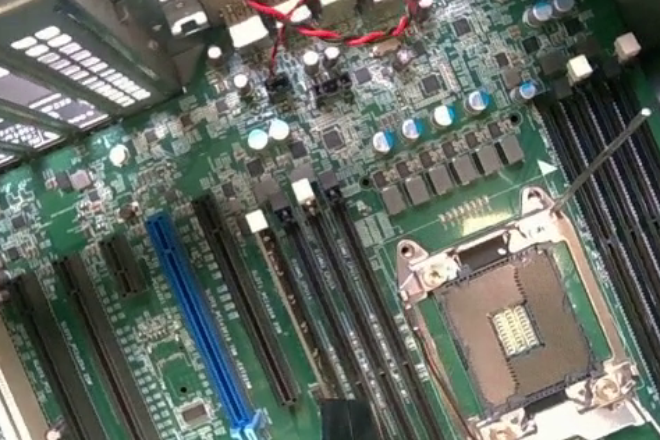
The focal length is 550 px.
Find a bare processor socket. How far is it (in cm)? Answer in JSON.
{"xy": [515, 333], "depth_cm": 22.6}
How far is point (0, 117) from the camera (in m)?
0.17
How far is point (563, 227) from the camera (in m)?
0.22
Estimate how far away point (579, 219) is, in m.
0.23
